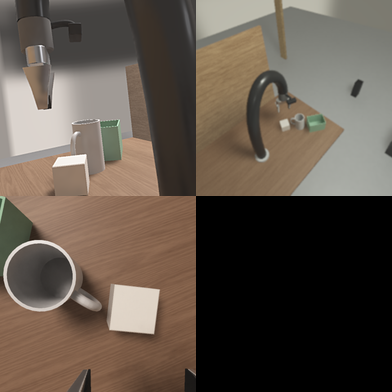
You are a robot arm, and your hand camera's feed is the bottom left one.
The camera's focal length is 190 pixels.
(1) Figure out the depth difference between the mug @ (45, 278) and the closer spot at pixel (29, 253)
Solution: 8.4cm
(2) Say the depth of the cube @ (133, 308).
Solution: 23.7cm
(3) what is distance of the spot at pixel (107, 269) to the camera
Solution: 29.0cm
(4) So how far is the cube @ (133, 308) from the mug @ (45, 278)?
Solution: 13.8cm
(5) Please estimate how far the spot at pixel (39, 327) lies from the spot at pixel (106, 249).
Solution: 15.7cm
